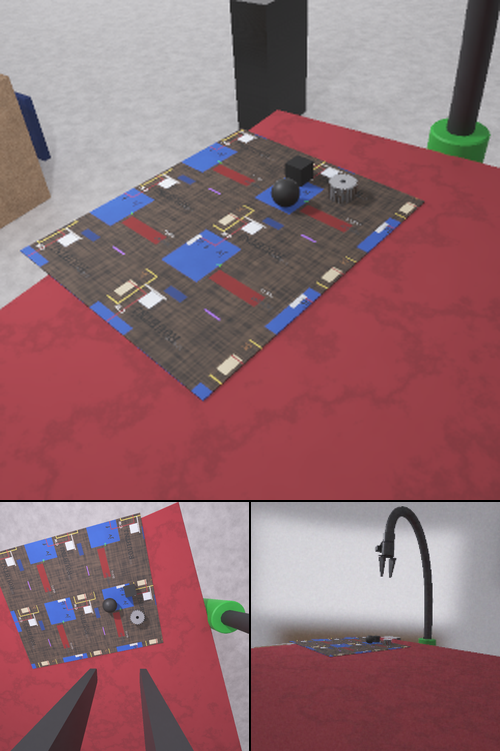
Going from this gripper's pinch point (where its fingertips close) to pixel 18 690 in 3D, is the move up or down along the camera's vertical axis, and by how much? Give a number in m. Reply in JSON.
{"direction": "down", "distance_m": 0.172}

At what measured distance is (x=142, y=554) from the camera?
1.294ft

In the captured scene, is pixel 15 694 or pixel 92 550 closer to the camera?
pixel 92 550

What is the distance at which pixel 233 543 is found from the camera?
1123 mm

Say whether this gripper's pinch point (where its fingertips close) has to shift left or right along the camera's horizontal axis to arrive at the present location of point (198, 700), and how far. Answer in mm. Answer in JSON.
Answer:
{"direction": "right", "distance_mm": 249}

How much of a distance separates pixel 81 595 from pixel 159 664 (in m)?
0.311

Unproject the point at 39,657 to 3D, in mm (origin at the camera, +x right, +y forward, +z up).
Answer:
(-266, 472, -96)

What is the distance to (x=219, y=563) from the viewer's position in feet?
3.795

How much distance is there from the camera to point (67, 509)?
1.110m

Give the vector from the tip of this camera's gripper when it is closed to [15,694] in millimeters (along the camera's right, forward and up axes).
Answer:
(-365, 372, -187)

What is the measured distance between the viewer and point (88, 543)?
39.3cm

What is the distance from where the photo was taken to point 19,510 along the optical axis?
3.685 feet

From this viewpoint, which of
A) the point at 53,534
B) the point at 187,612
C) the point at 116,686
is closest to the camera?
the point at 187,612

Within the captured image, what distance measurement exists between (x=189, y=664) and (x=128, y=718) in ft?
0.914

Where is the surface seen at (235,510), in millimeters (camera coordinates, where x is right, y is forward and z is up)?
(793, 1074, 828)

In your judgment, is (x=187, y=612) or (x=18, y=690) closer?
(x=187, y=612)

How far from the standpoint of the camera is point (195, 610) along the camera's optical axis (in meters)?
0.425

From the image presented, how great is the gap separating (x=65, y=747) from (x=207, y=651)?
0.471 metres

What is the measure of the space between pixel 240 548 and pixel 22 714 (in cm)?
163.6

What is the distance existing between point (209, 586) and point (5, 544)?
5.392ft

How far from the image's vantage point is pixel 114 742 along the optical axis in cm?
54.2

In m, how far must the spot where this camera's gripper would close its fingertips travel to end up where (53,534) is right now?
1.370

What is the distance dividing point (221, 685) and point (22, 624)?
64.3cm

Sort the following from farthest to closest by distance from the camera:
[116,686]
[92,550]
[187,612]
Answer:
[116,686] → [187,612] → [92,550]

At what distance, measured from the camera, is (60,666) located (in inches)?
18.90

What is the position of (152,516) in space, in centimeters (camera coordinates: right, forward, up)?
(6.9, 37.5, 27.5)
